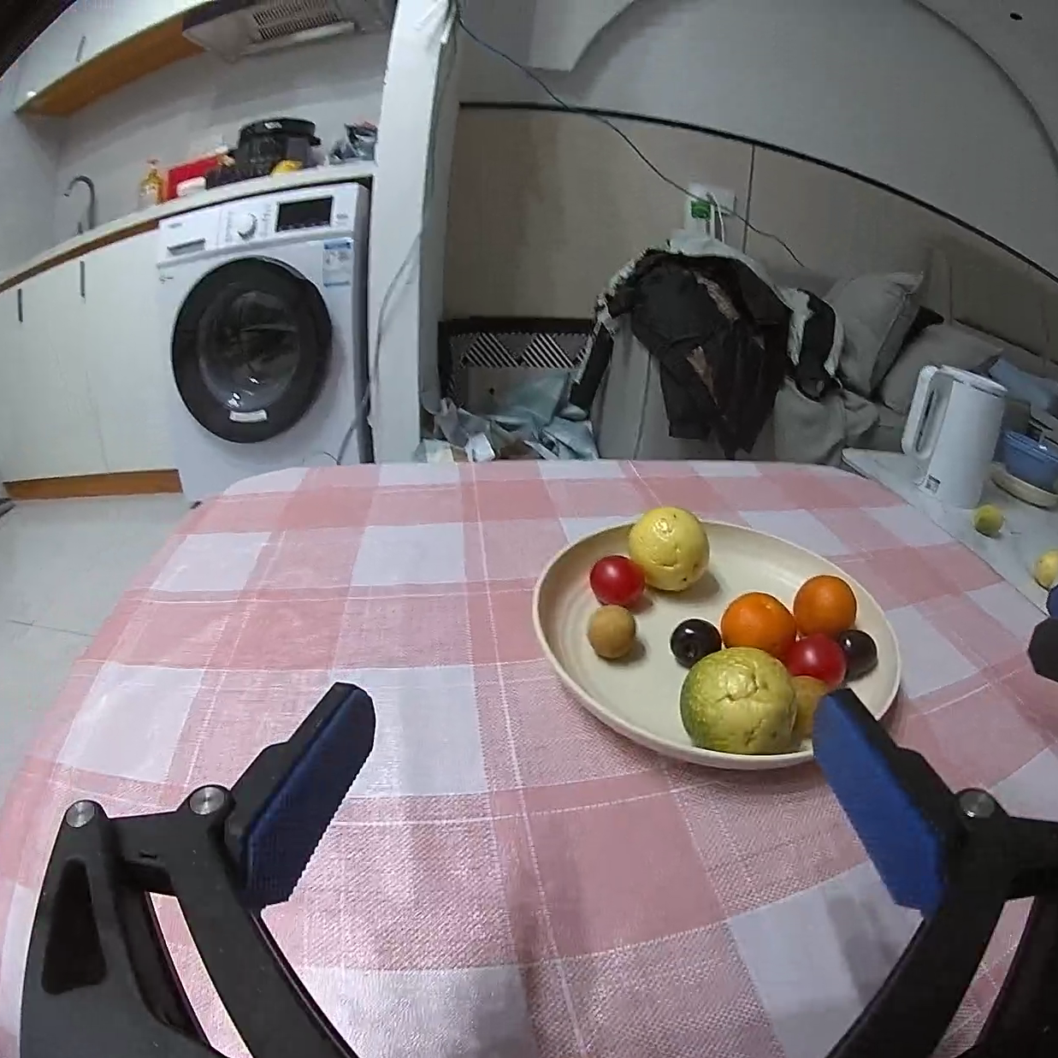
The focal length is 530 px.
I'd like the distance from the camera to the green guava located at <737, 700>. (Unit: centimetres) Approximately 18.3 centimetres.
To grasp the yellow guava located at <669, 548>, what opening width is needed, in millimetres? Approximately 43 millimetres.
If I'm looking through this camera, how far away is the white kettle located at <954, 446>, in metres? Approximately 0.723 metres.
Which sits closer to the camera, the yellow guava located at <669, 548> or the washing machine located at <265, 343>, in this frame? The yellow guava.
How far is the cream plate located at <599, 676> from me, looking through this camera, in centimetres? Approximately 24.6 centimetres.
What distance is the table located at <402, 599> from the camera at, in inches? Approximately 11.4 inches.
